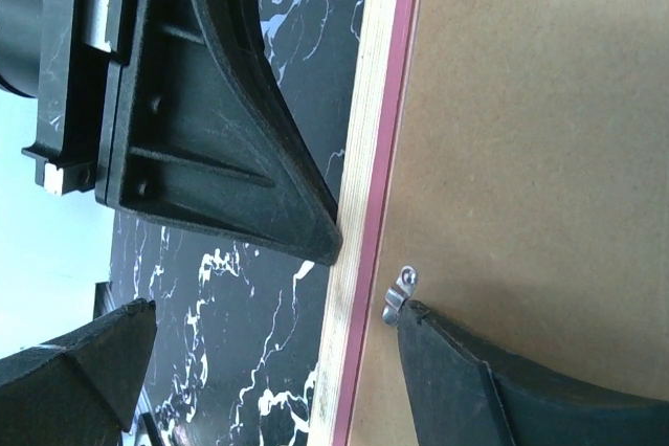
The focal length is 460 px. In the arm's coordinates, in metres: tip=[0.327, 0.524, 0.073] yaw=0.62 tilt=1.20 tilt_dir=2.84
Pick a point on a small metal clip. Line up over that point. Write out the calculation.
Small metal clip: at (396, 292)
Where the gripper would land: (348, 302)
Error right in the picture ≈ 0.017 m
Error up in the picture ≈ 0.005 m
Picture right, in the arm's axes = (cos(yaw), sin(yaw)) = (cos(0.62), sin(0.62)) = (0.814, 0.581)
Picture up, in the arm's axes = (-sin(yaw), cos(yaw)) = (-0.581, 0.814)
Move = error right * picture right + error up * picture up = 0.017 * (0.814, 0.581) + 0.005 * (-0.581, 0.814) = (0.011, 0.014) m
Target = tip + move = (0.327, 0.524) + (0.011, 0.014) = (0.338, 0.538) m
Length of the move = sqrt(0.011^2 + 0.014^2) = 0.018 m
Lined up before the move (within 0.02 m)? 0.018 < 0.02, so yes
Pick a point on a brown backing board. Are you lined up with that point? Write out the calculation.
Brown backing board: at (562, 209)
Where the gripper would land: (348, 302)
Error right in the picture ≈ 0.072 m
Error up in the picture ≈ 0.030 m
Picture right, in the arm's axes = (cos(yaw), sin(yaw)) = (cos(0.62), sin(0.62)) = (0.814, 0.581)
Picture up, in the arm's axes = (-sin(yaw), cos(yaw)) = (-0.581, 0.814)
Move = error right * picture right + error up * picture up = 0.072 * (0.814, 0.581) + 0.030 * (-0.581, 0.814) = (0.041, 0.066) m
Target = tip + move = (0.327, 0.524) + (0.041, 0.066) = (0.368, 0.590) m
Length of the move = sqrt(0.041^2 + 0.066^2) = 0.078 m
Lined up (within 0.02 m)? 0.078 >= 0.02, so no
